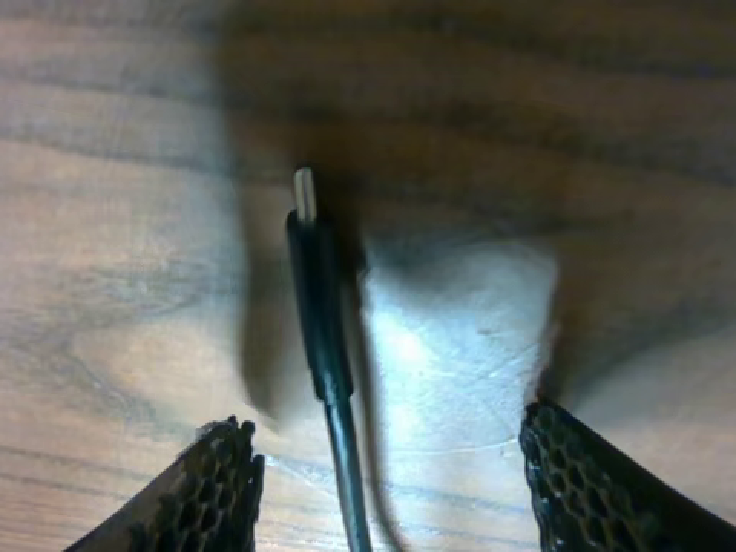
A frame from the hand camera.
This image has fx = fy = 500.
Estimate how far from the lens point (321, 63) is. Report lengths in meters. About 0.063 m from the camera.
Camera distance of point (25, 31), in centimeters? Approximately 6.6 cm.
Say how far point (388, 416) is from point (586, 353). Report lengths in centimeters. I get 4.0 cm.
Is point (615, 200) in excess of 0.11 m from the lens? no
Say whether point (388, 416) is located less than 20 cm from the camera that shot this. yes
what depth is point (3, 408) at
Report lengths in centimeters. Roughly 11.7 cm.
